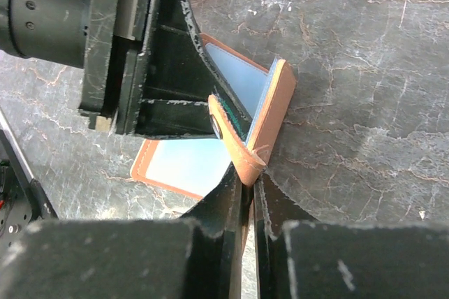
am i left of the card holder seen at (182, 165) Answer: no
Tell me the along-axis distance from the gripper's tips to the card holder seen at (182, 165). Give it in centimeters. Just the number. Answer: 2.2
